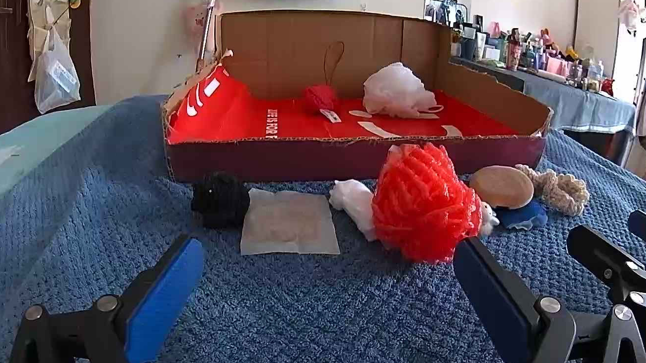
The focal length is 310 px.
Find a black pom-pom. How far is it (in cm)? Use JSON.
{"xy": [220, 198], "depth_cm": 16.8}
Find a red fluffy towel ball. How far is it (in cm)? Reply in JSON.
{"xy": [423, 209], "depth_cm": 14.2}
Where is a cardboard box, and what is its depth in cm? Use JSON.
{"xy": [284, 51], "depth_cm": 43.8}
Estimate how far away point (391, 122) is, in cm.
38.1
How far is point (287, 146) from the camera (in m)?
0.214
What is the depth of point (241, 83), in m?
0.443
